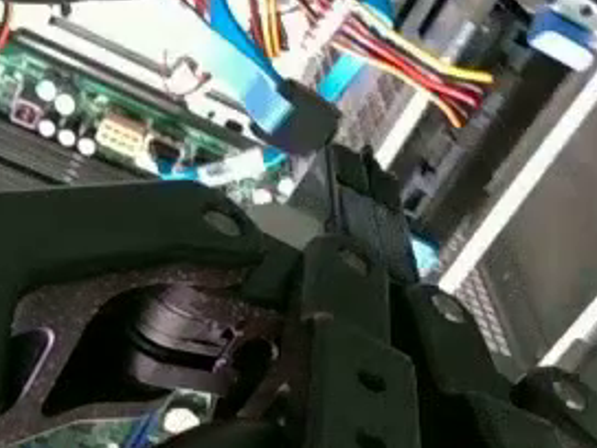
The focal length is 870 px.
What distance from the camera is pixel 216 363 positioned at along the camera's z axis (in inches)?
4.48

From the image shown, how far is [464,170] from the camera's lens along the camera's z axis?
0.836 ft

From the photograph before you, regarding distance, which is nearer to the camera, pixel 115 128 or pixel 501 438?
pixel 501 438

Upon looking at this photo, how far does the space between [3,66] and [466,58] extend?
0.709ft

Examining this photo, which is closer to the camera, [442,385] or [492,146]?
[442,385]

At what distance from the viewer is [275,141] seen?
184 mm

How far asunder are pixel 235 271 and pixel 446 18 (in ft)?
0.542

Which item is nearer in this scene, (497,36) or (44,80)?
(497,36)

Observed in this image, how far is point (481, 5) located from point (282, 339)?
0.160 m

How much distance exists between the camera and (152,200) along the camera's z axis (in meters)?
0.110

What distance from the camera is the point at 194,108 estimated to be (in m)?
0.397

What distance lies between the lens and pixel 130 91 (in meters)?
0.390

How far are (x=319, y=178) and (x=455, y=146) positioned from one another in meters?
0.104

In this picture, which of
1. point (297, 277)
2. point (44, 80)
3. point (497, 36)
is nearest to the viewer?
point (297, 277)

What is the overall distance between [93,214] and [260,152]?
24.2cm

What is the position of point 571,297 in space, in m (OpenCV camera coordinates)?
(0.099, 0.027, 0.314)

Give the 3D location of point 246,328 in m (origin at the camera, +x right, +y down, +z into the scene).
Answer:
(-0.007, 0.014, 0.114)

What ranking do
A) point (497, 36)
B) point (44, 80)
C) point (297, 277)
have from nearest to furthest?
point (297, 277) → point (497, 36) → point (44, 80)

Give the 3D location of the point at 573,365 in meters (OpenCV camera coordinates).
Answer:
(0.087, 0.045, 0.272)

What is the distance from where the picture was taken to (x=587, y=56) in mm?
227

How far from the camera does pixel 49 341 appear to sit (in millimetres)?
95

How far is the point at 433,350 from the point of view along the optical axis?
0.396 feet

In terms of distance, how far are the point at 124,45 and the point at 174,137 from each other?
0.045 m
